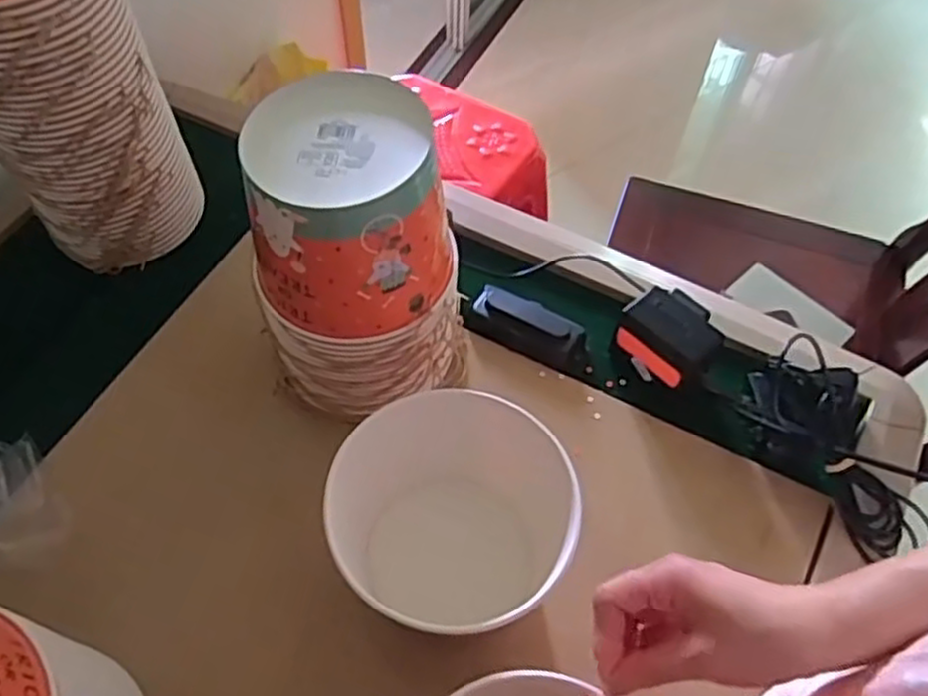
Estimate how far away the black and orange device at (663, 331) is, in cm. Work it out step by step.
Opposite edges: (626, 305), (707, 370)
Physical size ≈ 9.0 cm
Size in pixels = √((707 − 626)² + (370 − 305)²) = 104 px
Focal length ≈ 740 px
Depth = focal length × physical size ÷ size in pixels = 740 × 9.0 ÷ 104 = 64.0 cm
